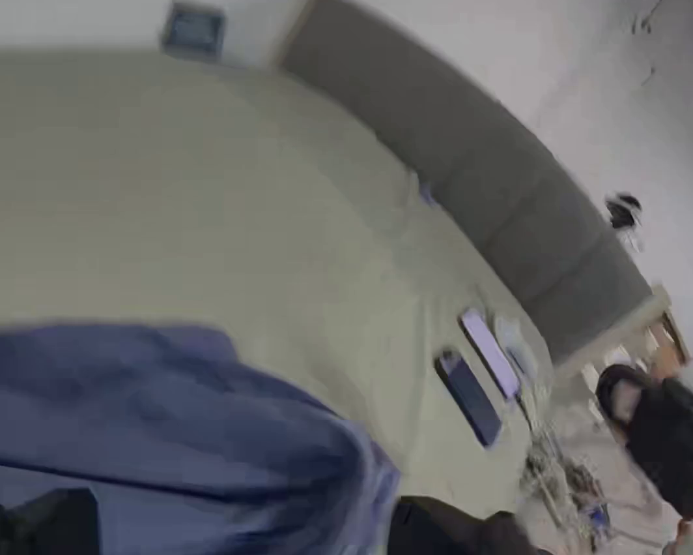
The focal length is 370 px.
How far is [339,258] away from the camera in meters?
0.51

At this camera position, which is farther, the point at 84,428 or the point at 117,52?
the point at 117,52

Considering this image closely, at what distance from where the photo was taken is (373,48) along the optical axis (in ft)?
2.87

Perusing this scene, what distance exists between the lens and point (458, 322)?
0.61m

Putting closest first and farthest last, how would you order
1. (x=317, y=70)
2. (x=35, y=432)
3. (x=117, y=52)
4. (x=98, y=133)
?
(x=35, y=432) → (x=98, y=133) → (x=117, y=52) → (x=317, y=70)

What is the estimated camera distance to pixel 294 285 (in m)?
0.42

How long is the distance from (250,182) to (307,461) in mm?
382

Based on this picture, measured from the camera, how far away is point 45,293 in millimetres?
227

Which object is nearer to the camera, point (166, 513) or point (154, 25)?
point (166, 513)

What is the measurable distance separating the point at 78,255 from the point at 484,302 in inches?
26.47

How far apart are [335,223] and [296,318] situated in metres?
0.22

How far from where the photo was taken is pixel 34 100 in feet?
1.23

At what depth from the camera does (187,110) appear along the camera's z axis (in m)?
0.56

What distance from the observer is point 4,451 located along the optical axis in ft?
0.46

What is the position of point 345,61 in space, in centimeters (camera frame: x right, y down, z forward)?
(3.0, -58.6, 92.1)

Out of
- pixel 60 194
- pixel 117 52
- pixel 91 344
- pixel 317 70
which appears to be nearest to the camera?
pixel 91 344

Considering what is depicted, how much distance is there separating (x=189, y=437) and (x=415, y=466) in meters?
0.25

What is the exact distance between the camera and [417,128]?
0.86 metres

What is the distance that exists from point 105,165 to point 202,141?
180 mm

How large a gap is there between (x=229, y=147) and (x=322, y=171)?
0.582 feet

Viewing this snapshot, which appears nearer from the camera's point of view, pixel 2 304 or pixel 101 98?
pixel 2 304

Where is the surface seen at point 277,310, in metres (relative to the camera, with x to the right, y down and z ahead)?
(-0.070, 0.033, 0.376)

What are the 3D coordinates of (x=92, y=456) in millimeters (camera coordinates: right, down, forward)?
(-163, 116, 180)
